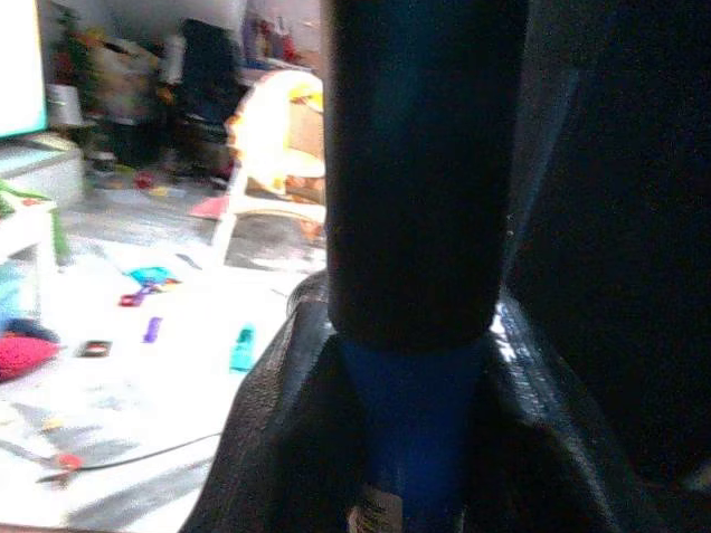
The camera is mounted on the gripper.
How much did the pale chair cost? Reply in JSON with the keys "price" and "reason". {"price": null, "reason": "The photo doesn't show what the chair cost."}
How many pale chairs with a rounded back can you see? Just one.
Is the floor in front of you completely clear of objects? No, things are scattered on it.
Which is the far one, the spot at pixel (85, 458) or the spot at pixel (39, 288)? the spot at pixel (39, 288)
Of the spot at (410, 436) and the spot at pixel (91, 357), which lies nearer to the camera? the spot at (410, 436)
